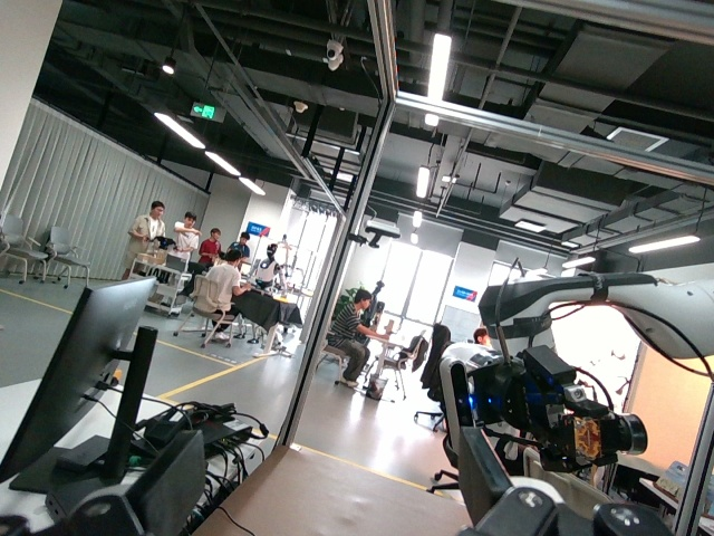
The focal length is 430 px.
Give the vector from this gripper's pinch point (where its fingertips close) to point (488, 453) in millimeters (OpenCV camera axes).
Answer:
(48, -9, -37)

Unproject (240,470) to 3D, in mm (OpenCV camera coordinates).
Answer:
(-308, 506, 1101)

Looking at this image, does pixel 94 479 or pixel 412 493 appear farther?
pixel 412 493

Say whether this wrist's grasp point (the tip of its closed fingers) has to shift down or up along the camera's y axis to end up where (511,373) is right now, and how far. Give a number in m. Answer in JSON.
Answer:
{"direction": "down", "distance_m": 0.050}

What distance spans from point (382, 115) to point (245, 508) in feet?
3.784

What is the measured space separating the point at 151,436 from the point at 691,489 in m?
1.514

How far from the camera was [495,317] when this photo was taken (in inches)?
24.24

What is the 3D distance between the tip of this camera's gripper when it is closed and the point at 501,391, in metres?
0.366

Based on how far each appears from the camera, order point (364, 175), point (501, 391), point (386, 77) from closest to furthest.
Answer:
point (501, 391) < point (386, 77) < point (364, 175)

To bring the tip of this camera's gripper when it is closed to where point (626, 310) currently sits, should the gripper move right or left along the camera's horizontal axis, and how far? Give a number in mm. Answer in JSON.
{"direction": "right", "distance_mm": 416}

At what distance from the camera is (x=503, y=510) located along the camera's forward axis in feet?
0.329

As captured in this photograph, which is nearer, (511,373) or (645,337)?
(511,373)

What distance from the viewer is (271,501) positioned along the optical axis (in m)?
1.020

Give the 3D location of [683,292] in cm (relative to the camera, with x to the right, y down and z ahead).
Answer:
(47.0, 2.8, 62.4)

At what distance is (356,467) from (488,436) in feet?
3.047

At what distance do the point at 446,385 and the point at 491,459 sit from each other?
1.493 feet

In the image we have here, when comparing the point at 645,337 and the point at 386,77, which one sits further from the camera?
the point at 386,77

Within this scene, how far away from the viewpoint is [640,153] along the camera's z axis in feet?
4.166

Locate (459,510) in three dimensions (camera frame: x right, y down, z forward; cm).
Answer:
(29.3, 70.7, 127.7)

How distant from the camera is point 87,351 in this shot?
2.316 ft

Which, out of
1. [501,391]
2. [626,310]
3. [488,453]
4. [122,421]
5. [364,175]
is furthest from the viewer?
[364,175]

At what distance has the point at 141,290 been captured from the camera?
0.957 meters

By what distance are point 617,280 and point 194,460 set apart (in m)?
0.652

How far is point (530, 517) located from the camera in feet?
0.317

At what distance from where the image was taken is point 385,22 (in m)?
1.054

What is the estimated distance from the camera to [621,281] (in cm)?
63.0

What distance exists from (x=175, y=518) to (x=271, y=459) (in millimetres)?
1224
